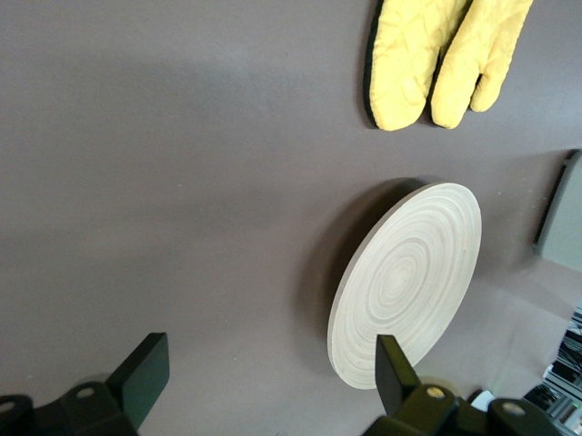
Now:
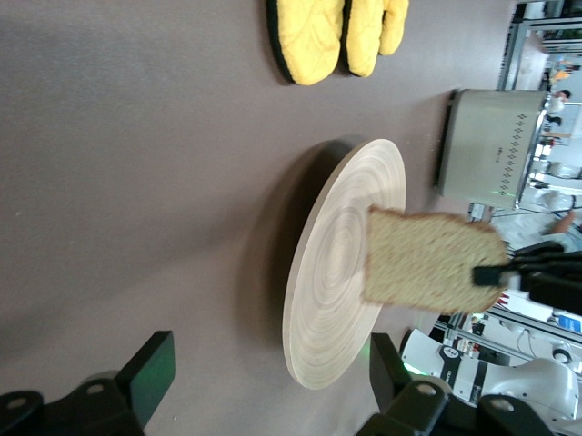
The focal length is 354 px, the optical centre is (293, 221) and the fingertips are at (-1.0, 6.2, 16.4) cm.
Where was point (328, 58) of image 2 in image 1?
[411, 111]
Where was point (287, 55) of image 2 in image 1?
[374, 107]
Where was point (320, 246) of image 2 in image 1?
[381, 263]
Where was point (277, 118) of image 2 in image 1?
[359, 153]
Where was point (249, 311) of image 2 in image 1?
[308, 298]
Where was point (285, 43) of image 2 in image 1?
[374, 98]
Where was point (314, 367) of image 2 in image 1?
[355, 368]
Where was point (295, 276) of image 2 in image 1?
[347, 276]
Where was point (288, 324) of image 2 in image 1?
[334, 316]
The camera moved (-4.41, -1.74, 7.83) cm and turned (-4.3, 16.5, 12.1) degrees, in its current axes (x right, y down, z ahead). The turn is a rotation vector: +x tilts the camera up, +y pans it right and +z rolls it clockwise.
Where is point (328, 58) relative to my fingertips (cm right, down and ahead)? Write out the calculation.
In image 1: (411, 111)
Lens distortion: small
Corrected for the turn = (411, 111) rotated by (4.3, -16.5, -12.1) degrees = (280, 75)
Shift in x = 280 − 328 = -48 px
Pixels from centre = 280 − 293 = -13 px
Depth = (focal length × move right − pixels from centre × move ahead) ÷ shift = (354 × (-4.41) − (-13) × 7.83) ÷ (-48) = (-1561.14 − (-101.79)) ÷ (-48) = -1459.35 ÷ (-48) = 30.4 cm
Right of the camera ≈ 3.0 cm
Down from the camera ≈ -14.2 cm
From the fingertips = (right, down, depth) − fingertips = (3.0, -14.2, 30.4) − (-1.0, 6.2, 16.4) = (4.0, -20.4, 14.0) cm
Would the fingertips close on that exact spot? no
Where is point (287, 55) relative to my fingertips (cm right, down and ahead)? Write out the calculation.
In image 1: (374, 107)
Lens distortion: small
Corrected for the turn = (374, 107) rotated by (4.3, -16.5, -12.1) degrees = (243, 75)
Shift in x = 243 − 287 = -44 px
Pixels from centre = 243 − 293 = -50 px
Depth = (focal length × move right − pixels from centre × move ahead) ÷ shift = (354 × (-4.41) − (-50) × 7.83) ÷ (-44) = (-1561.14 − (-391.5)) ÷ (-44) = -1169.64 ÷ (-44) = 26.6 cm
Right of the camera = (x − centre x) × depth ÷ focal length = (287 − 293) × 26.6 ÷ 354 = -0.5 cm
Down from the camera = (y − centre y) × depth ÷ focal length = (55 − 221) × 26.6 ÷ 354 = -12.5 cm
From the fingertips = (right, down, depth) − fingertips = (-0.5, -12.5, 26.6) − (-1.0, 6.2, 16.4) = (0.5, -18.7, 10.2) cm
Would the fingertips close on that exact spot? no
